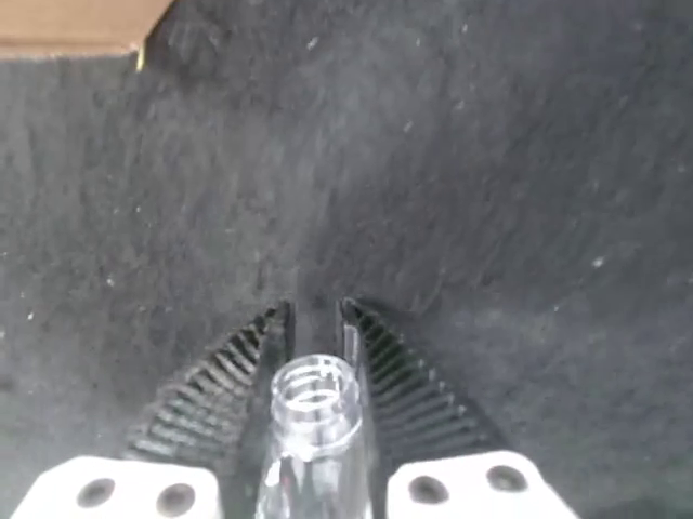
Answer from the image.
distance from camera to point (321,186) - 4.7 inches
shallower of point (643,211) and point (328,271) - point (643,211)
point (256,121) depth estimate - 4.6 inches
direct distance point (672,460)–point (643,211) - 2.7 inches
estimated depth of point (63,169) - 5.2 inches
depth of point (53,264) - 5.7 inches
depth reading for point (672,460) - 4.9 inches
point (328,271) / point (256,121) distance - 1.6 inches
